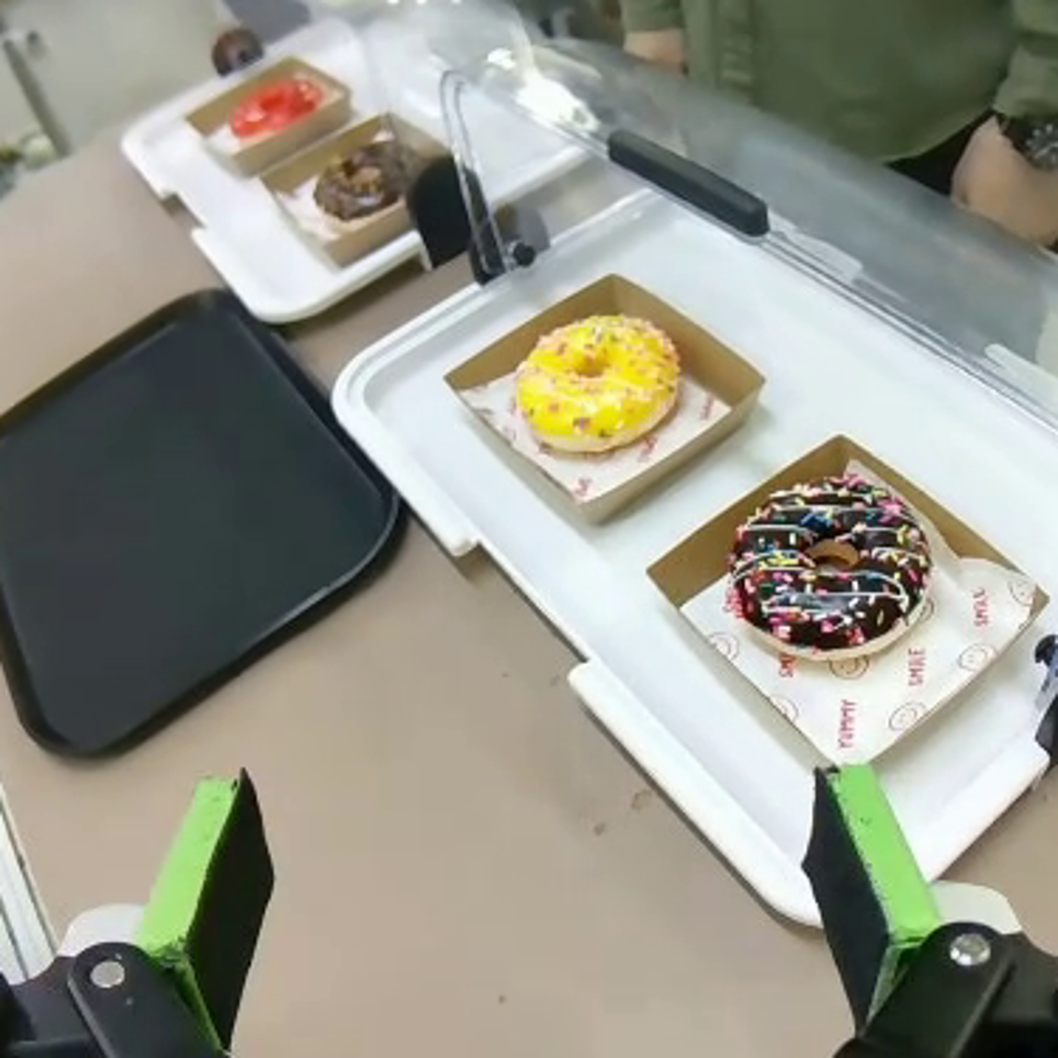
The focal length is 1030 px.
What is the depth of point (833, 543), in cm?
47.0
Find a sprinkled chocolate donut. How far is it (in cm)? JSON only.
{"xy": [830, 562], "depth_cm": 46.6}
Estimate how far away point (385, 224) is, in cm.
74.4
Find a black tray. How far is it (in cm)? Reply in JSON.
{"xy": [170, 506], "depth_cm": 62.7}
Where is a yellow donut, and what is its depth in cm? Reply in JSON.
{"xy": [596, 382], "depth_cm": 55.0}
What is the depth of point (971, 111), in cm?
67.8
